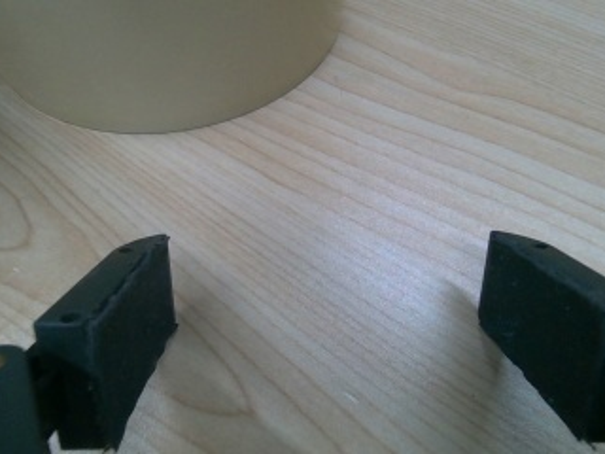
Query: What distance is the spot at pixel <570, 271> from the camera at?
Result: It's about 0.07 meters away.
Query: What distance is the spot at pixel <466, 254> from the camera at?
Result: It's about 0.11 meters away.
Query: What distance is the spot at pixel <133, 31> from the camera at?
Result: It's about 0.10 meters away.
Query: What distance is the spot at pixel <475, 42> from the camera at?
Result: It's about 0.16 meters away.
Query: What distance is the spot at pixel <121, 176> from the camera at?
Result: It's about 0.12 meters away.
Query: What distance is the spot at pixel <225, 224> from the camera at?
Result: It's about 0.11 meters away.
